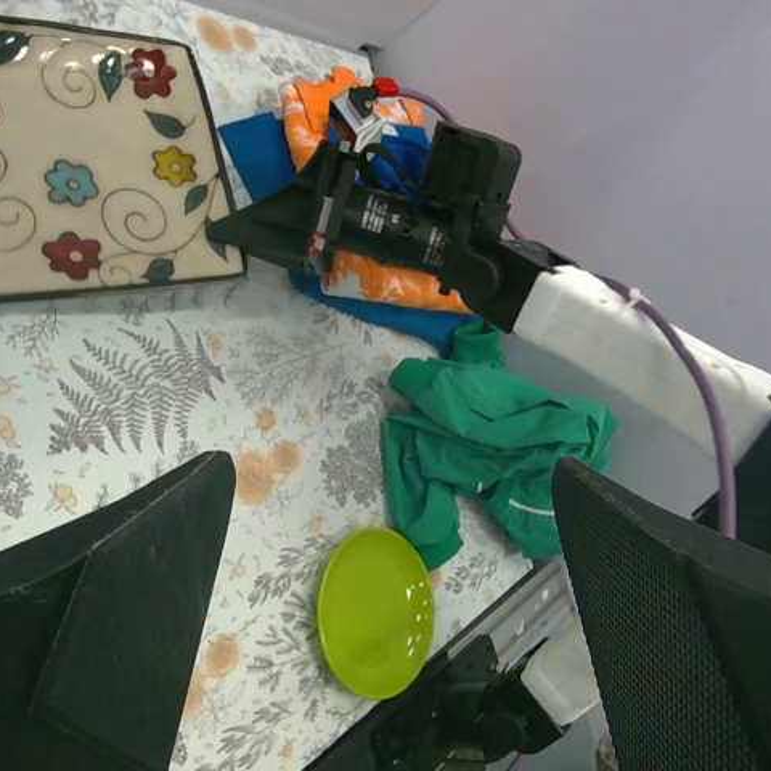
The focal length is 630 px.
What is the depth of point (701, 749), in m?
0.08
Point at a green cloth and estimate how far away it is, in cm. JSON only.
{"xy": [482, 434], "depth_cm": 63.2}
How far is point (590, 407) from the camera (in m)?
0.64
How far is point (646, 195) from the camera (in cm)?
69.6
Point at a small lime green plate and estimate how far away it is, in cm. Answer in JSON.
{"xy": [376, 606], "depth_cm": 59.4}
